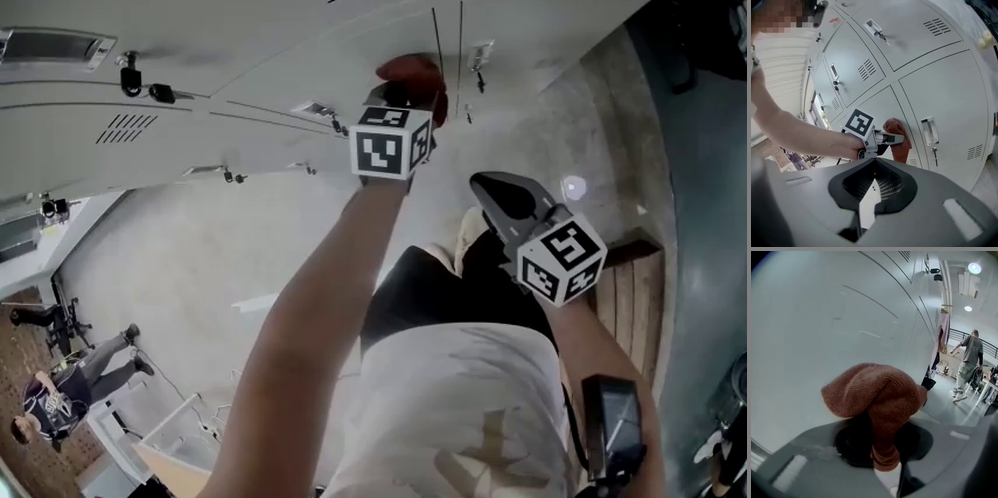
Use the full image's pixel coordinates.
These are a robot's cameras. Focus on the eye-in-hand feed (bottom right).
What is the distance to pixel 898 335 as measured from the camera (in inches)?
3.50

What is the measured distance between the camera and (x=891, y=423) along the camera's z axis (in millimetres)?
64

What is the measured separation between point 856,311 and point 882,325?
30 mm

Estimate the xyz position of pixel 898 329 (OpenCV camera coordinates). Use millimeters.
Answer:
(32, -60, 85)

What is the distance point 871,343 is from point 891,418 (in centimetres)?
7.6

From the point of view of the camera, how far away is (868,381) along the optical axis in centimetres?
6.8

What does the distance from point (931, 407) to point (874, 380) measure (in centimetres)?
110.5

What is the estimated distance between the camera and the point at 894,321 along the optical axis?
0.07 metres

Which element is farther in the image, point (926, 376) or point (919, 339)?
point (926, 376)

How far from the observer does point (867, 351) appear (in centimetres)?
7.0

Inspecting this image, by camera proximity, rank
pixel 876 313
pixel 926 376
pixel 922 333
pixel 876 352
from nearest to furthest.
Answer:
pixel 876 313
pixel 876 352
pixel 922 333
pixel 926 376

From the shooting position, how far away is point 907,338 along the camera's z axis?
0.11 metres

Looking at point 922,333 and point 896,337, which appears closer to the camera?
point 896,337

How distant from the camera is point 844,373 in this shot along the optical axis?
7.2 cm

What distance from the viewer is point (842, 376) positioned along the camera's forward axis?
0.233 feet

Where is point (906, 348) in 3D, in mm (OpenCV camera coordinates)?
(54, -45, 115)
